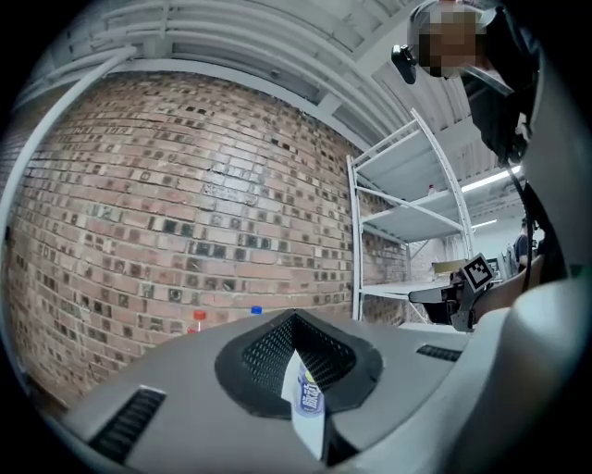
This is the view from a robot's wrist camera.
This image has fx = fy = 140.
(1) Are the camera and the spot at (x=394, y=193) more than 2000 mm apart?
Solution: no
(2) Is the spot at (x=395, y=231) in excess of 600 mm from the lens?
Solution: yes
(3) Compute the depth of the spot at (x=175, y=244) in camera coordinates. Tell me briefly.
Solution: Roughly 429 mm from the viewpoint.
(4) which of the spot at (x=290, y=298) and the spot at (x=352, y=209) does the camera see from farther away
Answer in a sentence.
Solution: That would be the spot at (x=352, y=209).
